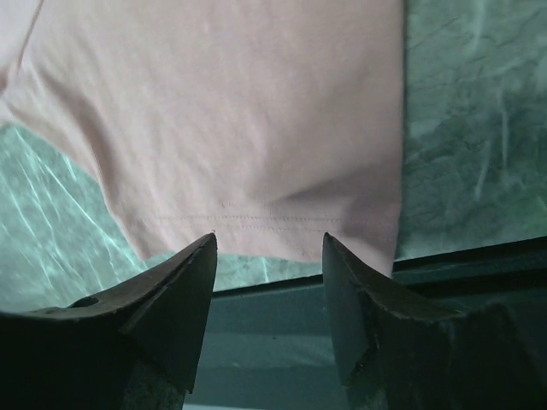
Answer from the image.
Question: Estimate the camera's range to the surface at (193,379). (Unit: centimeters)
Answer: I'd say 11.4 centimeters.

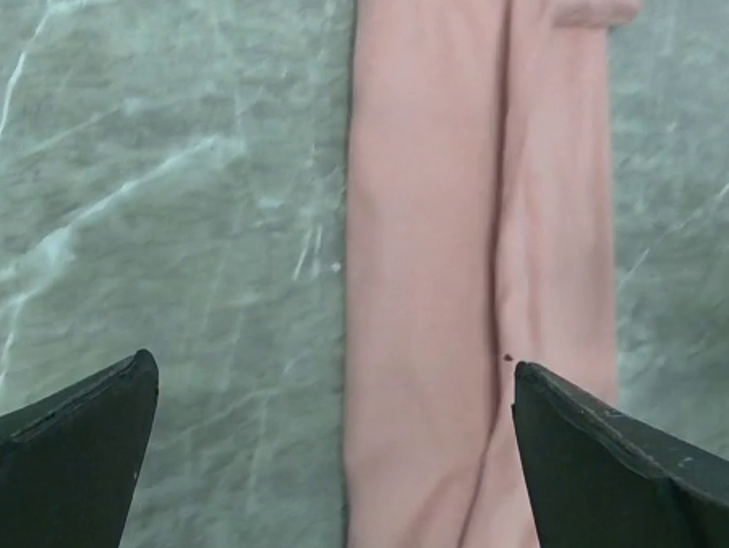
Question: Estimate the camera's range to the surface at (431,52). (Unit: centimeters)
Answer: I'd say 34.6 centimeters.

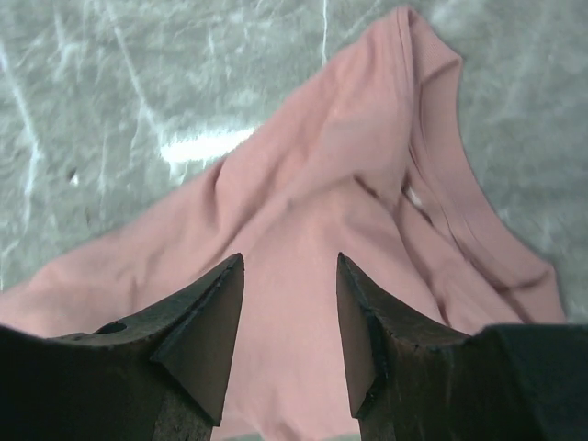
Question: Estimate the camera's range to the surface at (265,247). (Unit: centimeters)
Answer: I'd say 24.8 centimeters.

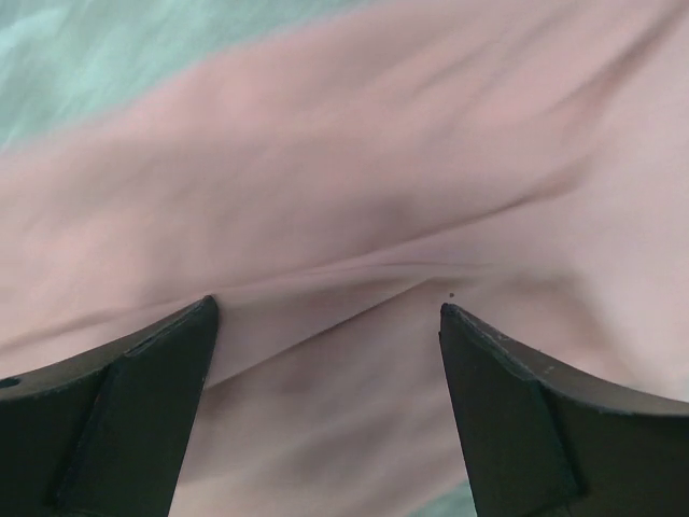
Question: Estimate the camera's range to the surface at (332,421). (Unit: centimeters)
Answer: I'd say 17.5 centimeters.

